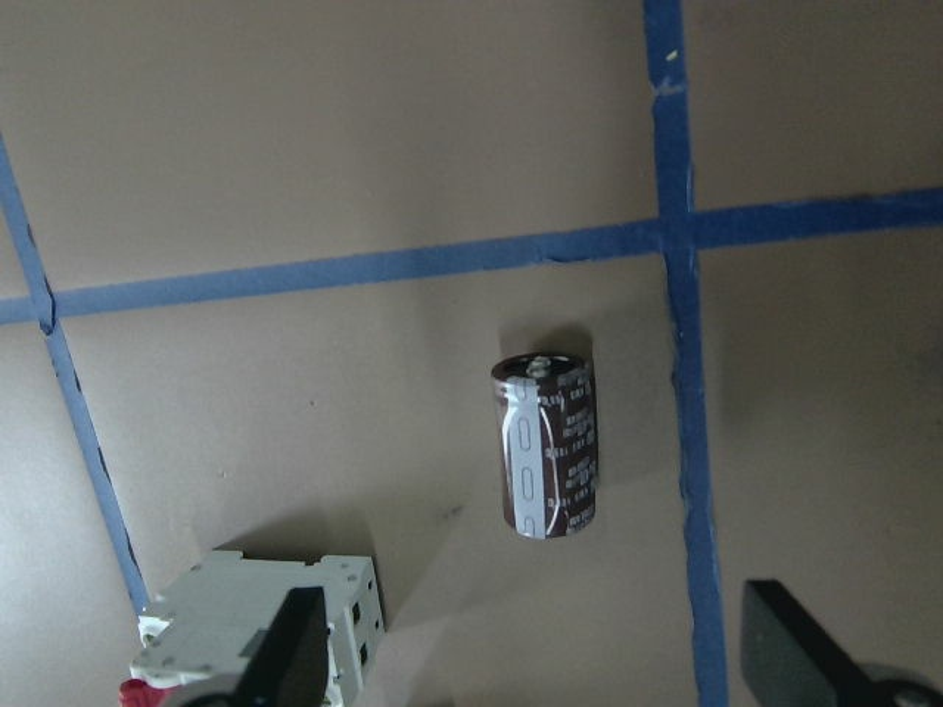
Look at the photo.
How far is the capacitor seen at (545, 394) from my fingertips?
58 millimeters.
